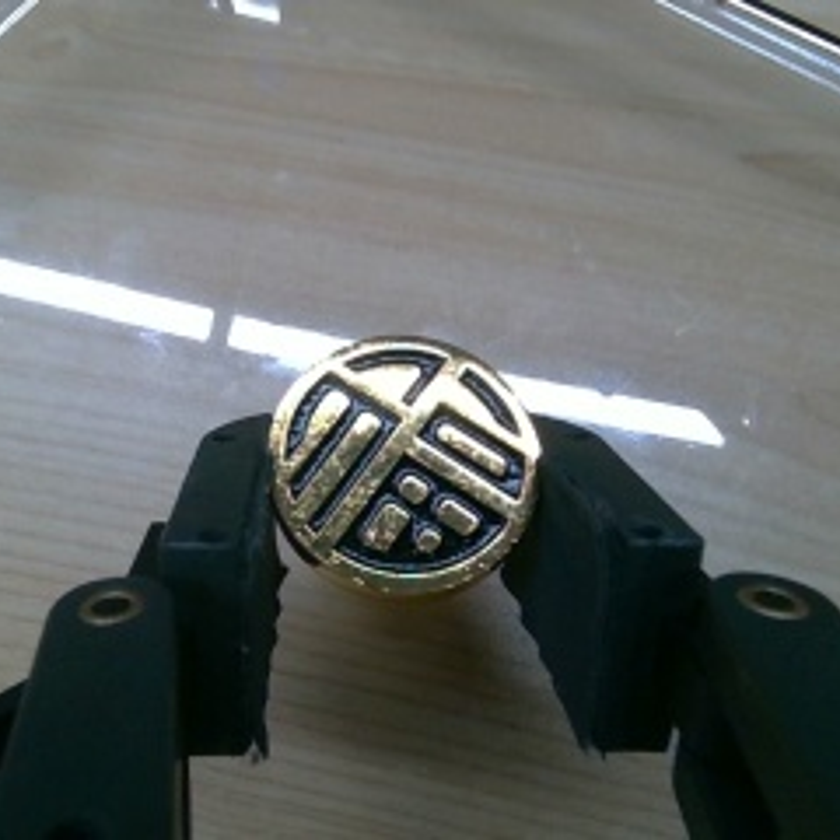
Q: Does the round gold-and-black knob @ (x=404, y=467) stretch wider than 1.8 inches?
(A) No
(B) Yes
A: A
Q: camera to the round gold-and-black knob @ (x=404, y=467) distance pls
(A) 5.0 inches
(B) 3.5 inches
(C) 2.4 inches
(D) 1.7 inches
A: B
